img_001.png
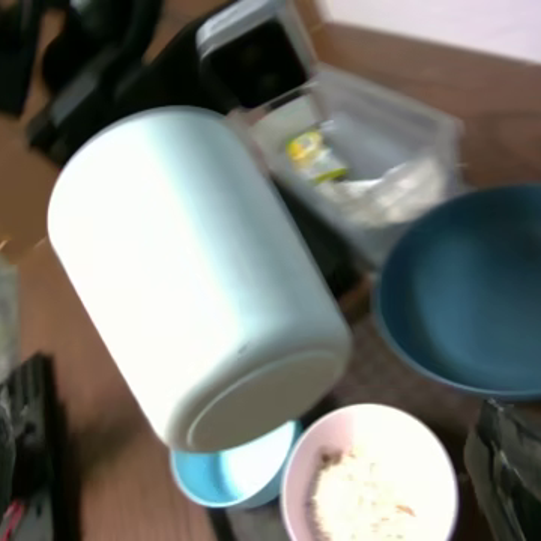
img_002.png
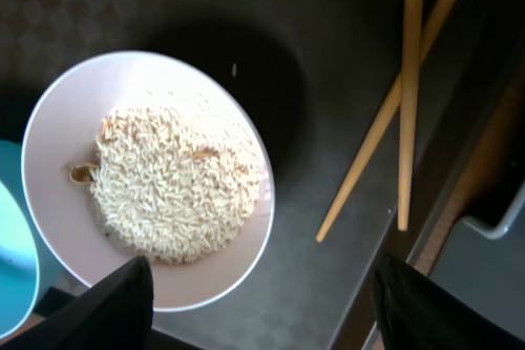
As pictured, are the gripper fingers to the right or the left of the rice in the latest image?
right
